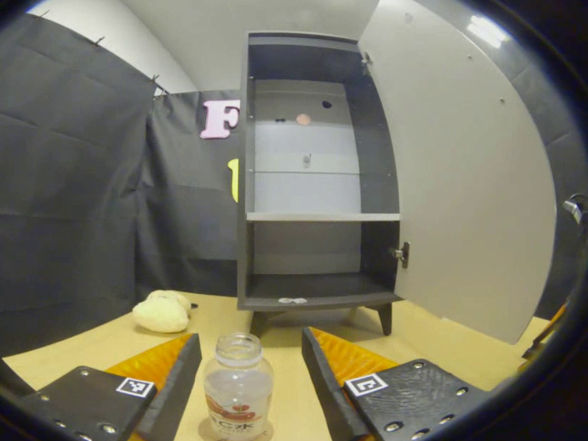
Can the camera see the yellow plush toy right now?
yep
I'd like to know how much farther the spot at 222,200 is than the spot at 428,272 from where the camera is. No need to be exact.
The spot at 222,200 is 651 mm farther back.
